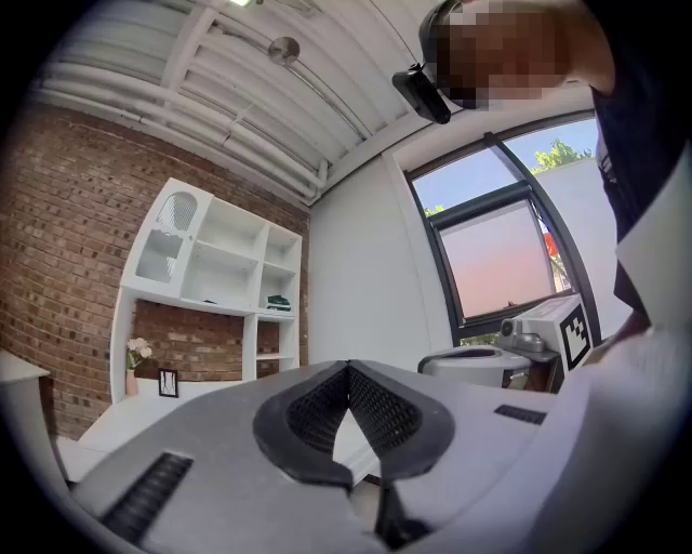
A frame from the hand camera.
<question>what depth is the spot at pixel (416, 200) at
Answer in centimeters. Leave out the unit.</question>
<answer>133.9</answer>
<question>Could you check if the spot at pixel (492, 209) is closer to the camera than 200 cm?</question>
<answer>Yes.</answer>
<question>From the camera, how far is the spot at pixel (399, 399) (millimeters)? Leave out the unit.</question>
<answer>58</answer>
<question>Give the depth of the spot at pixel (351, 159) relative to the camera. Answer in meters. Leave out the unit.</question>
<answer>1.561</answer>
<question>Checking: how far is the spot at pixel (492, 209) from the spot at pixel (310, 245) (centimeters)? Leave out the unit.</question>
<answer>176.0</answer>
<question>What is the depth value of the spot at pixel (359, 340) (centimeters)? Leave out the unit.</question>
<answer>109.6</answer>
